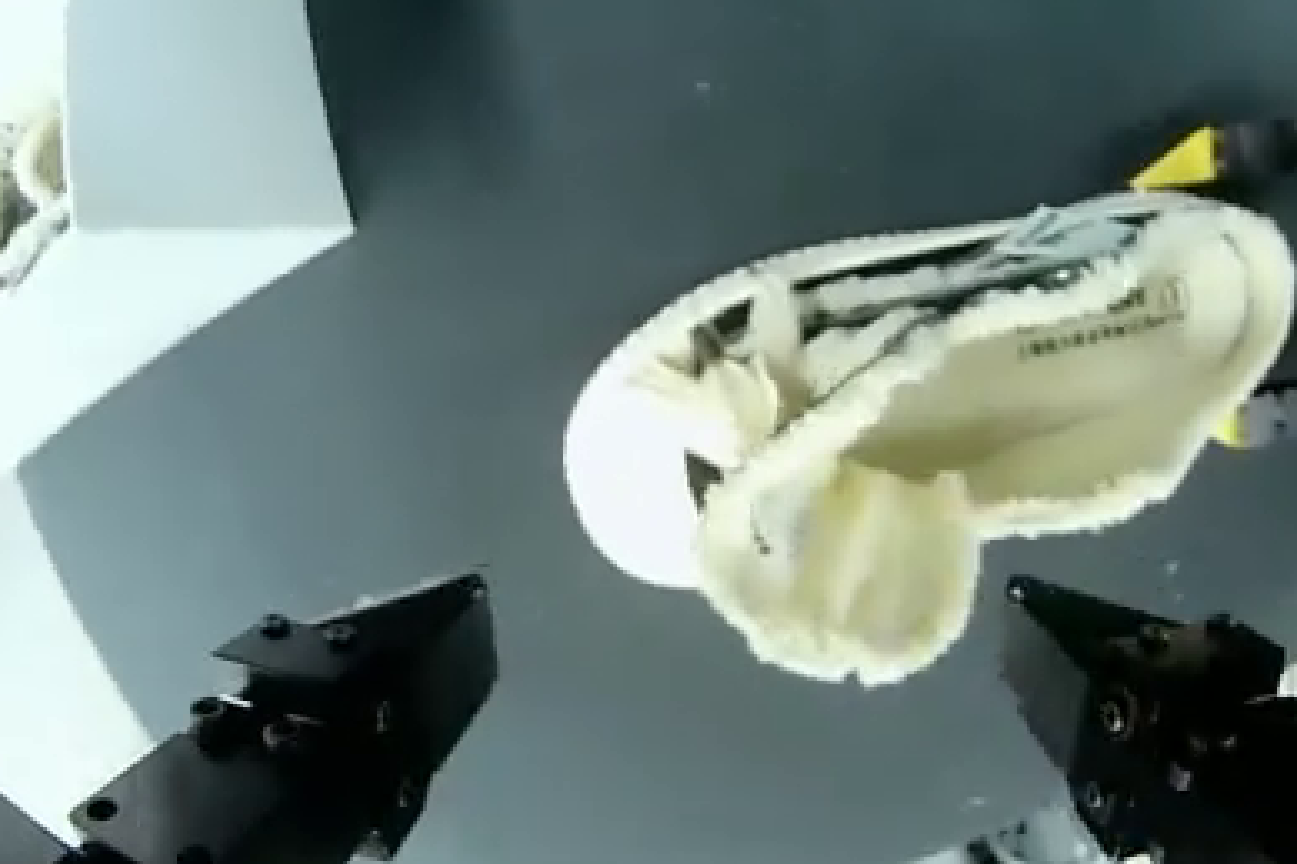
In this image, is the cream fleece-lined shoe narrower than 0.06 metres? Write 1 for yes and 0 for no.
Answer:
0
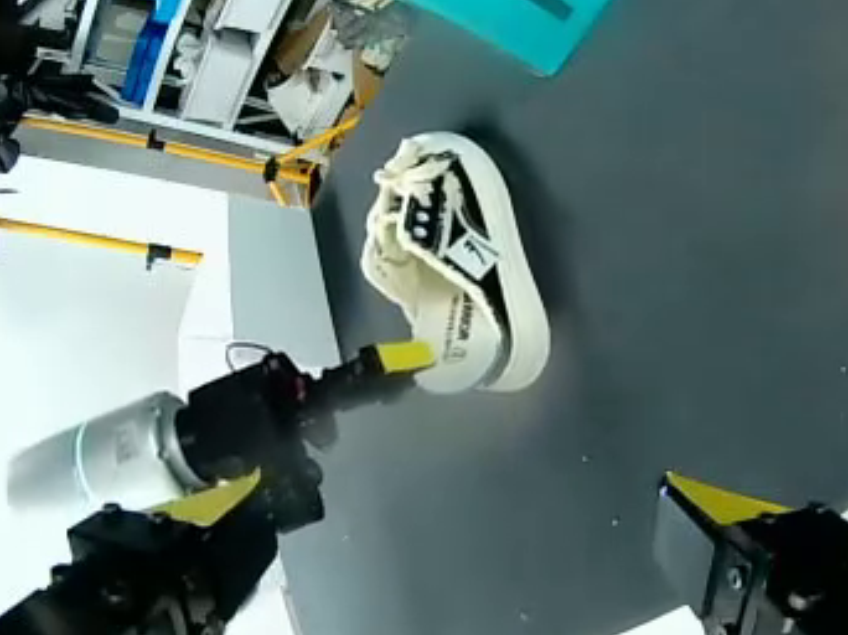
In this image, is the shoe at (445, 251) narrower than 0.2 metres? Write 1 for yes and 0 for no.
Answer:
1
